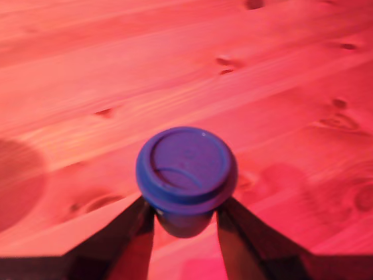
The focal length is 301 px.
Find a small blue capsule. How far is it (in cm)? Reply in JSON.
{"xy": [186, 172], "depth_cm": 9.8}
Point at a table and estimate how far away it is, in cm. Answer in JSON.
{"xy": [57, 69], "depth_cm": 31.7}
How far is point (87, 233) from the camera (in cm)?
22.0
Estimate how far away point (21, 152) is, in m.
0.256
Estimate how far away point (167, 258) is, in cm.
21.2
